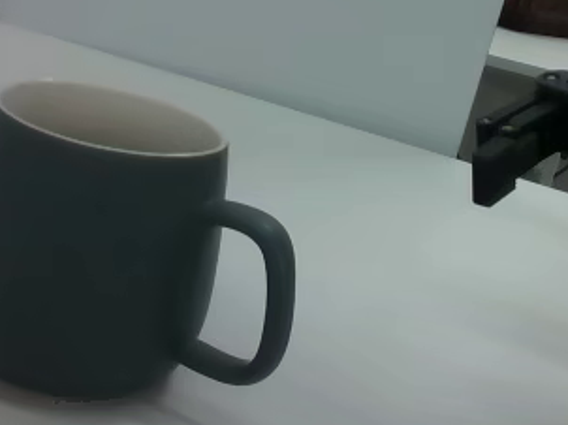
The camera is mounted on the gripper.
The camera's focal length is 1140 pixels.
[request] is the spot at pixel (x=121, y=121) closer than 300 millimeters to the camera
A. No
B. Yes
[reply] A.
[request] Compute the depth of the spot at pixel (x=435, y=89) in camera coordinates.
A. 246 millimeters
B. 1513 millimeters
C. 451 millimeters
D. 826 millimeters
[reply] D.
[request] Pick the nearer of the spot at pixel (x=333, y=38) and the spot at pixel (x=207, y=266).
A. the spot at pixel (x=207, y=266)
B. the spot at pixel (x=333, y=38)
[reply] A.
[request] what depth is the spot at pixel (x=371, y=264) at
A. 577 millimeters
B. 280 millimeters
[reply] A.
[request] What's the distance between the spot at pixel (x=356, y=286) and the spot at pixel (x=207, y=266)?
A. 158 millimeters
B. 305 millimeters
[reply] A.
[request] Please identify which of the spot at pixel (x=356, y=286) and the spot at pixel (x=371, y=192) is nearest the camera.
A. the spot at pixel (x=371, y=192)
B. the spot at pixel (x=356, y=286)
[reply] B.
[request] Not the pixel distance, the real one: how far is the spot at pixel (x=371, y=264) from the spot at pixel (x=121, y=121)?
A. 60 millimeters
B. 109 millimeters
C. 33 millimeters
D. 197 millimeters
[reply] D.
[request] How far does the spot at pixel (x=371, y=192) sit from the spot at pixel (x=435, y=89)?
A. 75 millimeters
B. 161 millimeters
[reply] B.
